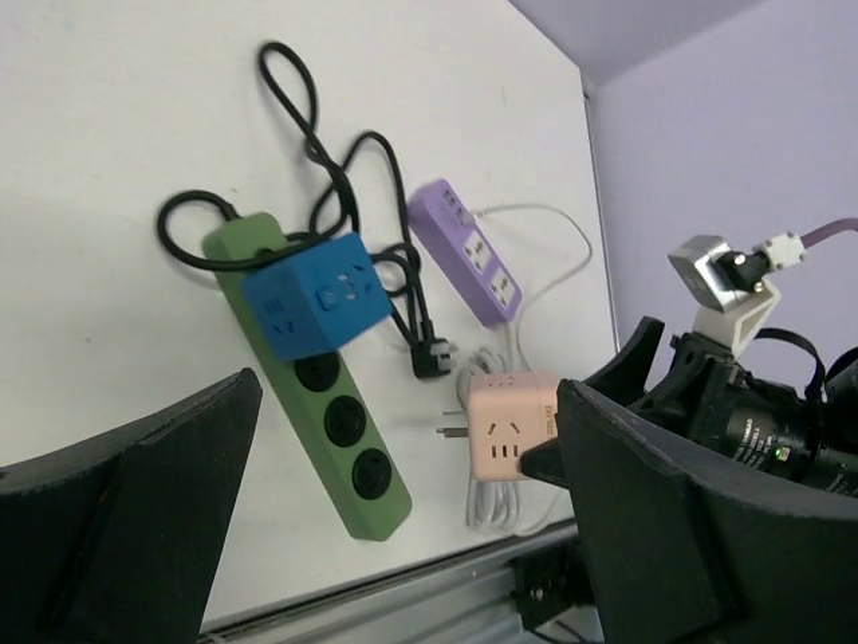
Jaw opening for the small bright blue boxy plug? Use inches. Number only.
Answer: 3.1
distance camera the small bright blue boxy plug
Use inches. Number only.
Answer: 11.8
